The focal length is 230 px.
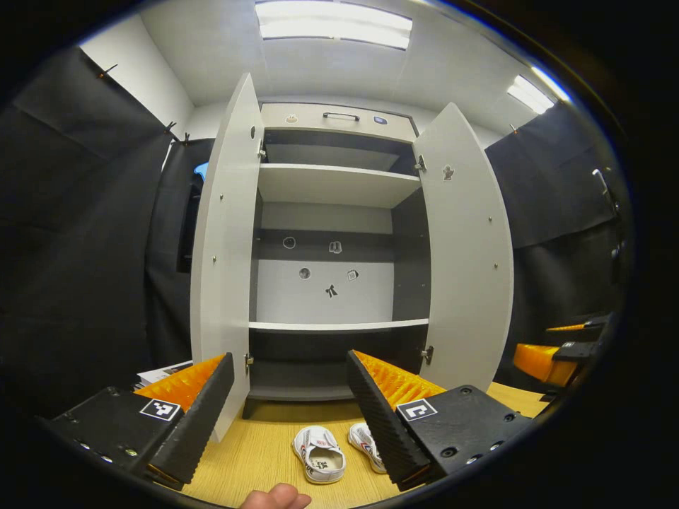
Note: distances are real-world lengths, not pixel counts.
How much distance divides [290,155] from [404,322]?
69.4 centimetres

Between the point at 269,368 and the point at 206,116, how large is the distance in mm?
2216

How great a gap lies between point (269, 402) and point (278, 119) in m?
1.029

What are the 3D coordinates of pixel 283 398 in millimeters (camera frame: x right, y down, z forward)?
(-112, 388, 422)

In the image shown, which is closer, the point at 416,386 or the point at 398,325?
the point at 416,386

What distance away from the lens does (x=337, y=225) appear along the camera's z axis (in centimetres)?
78.3

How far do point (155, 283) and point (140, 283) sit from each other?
0.269ft

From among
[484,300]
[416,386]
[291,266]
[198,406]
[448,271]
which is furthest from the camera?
[291,266]

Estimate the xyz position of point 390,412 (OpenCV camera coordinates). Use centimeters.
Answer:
(2.6, 7.6, 7.3)

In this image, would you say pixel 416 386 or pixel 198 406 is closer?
pixel 198 406

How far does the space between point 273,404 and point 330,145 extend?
0.973 meters

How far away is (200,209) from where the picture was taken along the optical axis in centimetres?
23.8

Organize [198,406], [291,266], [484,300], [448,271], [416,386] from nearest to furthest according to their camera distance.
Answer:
[198,406] < [416,386] < [484,300] < [448,271] < [291,266]

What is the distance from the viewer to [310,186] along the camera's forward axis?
656 mm

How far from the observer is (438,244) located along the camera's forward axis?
53.9 cm

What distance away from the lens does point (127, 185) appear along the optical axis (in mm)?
615

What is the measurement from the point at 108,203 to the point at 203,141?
70.6 centimetres

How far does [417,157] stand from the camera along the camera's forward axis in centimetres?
62.4

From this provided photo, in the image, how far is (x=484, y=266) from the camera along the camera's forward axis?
0.375 meters

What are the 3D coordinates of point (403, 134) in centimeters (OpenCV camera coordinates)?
(24.1, -46.1, 65.8)

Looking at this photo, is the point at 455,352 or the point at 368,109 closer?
the point at 455,352

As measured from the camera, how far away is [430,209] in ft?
1.900

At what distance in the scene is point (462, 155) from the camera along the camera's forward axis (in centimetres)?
42.2
